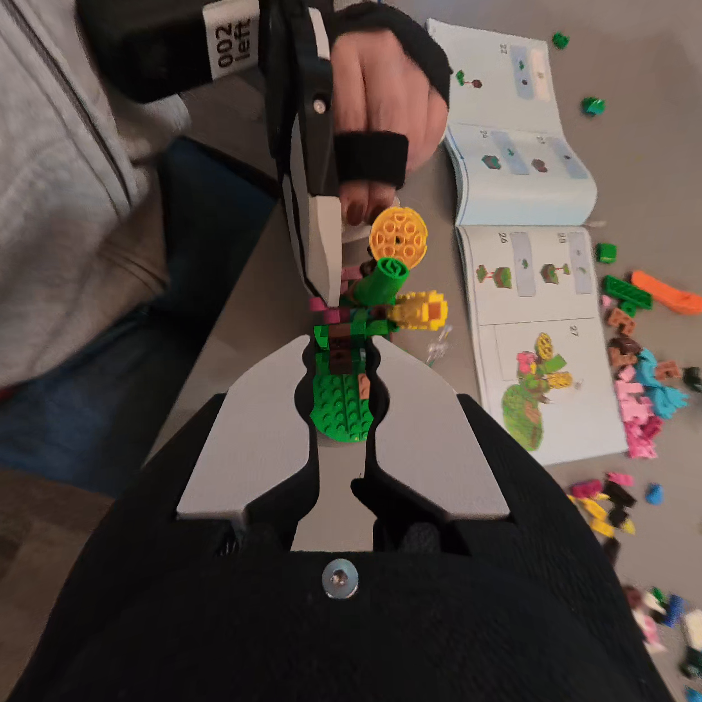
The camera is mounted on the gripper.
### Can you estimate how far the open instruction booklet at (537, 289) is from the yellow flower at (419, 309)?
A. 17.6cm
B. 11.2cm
A.

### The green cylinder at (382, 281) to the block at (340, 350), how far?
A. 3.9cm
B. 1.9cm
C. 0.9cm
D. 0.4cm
A.

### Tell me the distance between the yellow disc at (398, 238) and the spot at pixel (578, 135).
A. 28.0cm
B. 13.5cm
A.

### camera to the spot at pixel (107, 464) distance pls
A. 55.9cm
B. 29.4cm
B.

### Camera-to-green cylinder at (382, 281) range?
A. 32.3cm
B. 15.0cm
B.

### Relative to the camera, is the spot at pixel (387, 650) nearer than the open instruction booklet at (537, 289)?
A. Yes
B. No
A.

